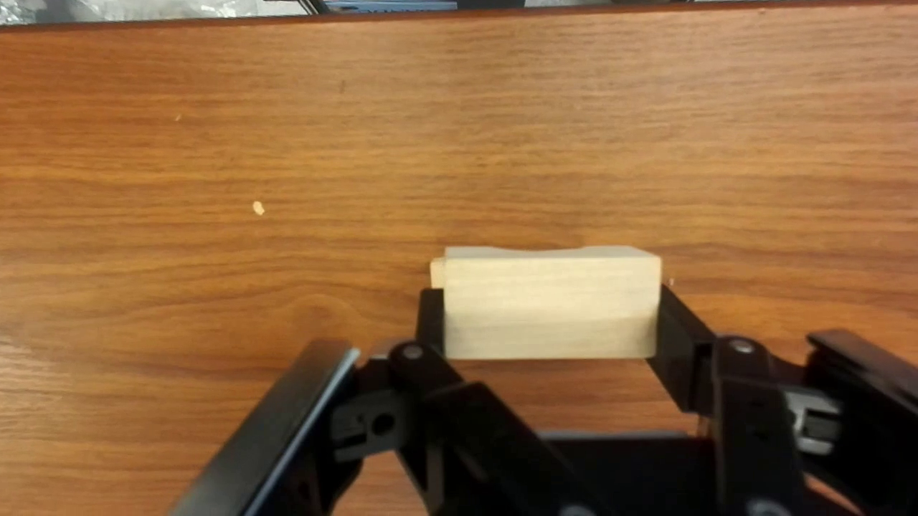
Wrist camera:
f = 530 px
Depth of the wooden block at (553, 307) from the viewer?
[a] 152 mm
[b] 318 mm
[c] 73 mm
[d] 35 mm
a

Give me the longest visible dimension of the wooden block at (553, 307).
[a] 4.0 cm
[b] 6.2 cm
b

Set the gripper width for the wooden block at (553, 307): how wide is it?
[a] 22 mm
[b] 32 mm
b

